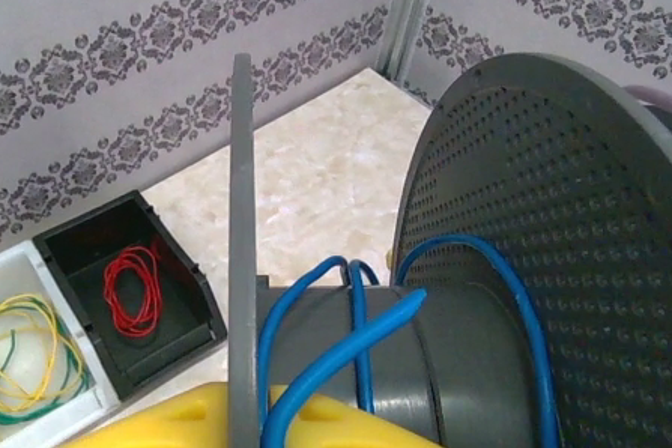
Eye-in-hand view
true width of the red coil at (x=133, y=259)	59 mm
deeper of the red coil at (x=133, y=259) and the dark grey plastic spool at (x=537, y=158)	The red coil
3D distance between the red coil at (x=133, y=259) and the dark grey plastic spool at (x=537, y=158)	571 mm
